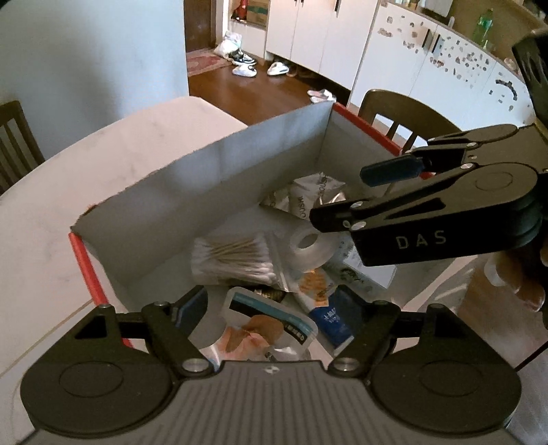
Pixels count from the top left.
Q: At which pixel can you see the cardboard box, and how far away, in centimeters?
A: <206, 192>, 22.5 cm
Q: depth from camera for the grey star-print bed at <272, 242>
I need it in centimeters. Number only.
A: Grey star-print bed not visible
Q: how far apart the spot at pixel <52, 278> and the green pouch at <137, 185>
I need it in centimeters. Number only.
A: Not in frame
